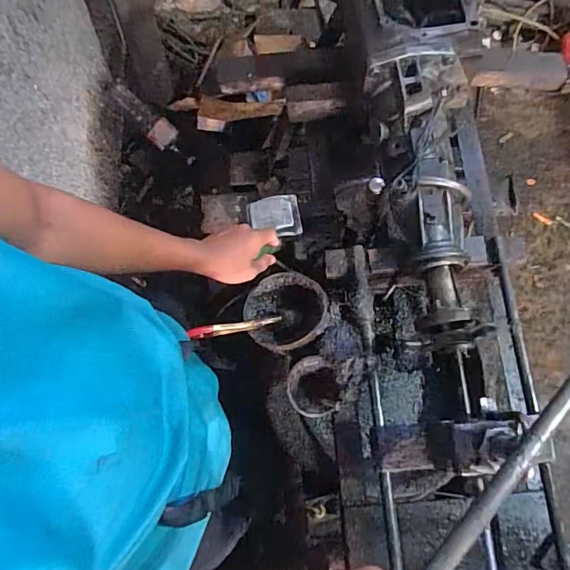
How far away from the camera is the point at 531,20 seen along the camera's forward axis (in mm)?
1566

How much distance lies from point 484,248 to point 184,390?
18.79 inches

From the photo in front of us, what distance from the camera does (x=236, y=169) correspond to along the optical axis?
1295mm

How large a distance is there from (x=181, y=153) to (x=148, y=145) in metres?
0.110

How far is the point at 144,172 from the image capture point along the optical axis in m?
1.543

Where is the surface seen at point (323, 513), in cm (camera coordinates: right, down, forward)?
(9.6, 57.7, 117.7)

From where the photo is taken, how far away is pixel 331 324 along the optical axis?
678 mm

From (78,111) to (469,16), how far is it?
1.047m

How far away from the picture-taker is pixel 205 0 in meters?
1.720

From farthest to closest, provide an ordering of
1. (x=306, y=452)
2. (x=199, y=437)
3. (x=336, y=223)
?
(x=306, y=452) → (x=336, y=223) → (x=199, y=437)

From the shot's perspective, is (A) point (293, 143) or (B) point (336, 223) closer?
(B) point (336, 223)

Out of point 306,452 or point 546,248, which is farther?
point 546,248

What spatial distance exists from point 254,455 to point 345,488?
674mm

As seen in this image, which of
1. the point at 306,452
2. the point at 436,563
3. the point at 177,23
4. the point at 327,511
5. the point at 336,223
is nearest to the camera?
the point at 436,563

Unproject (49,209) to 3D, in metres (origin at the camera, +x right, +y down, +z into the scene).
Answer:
(-0.216, -0.069, 0.426)

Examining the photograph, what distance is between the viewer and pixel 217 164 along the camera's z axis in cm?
155.5

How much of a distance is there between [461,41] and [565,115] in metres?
1.095

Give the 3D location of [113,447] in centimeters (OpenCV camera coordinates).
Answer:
(-12.7, 12.0, 34.4)

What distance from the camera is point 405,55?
673mm

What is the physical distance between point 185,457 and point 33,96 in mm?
1001

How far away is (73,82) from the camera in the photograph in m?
1.273

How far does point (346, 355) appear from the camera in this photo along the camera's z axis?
65.9 centimetres

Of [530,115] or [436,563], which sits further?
[530,115]
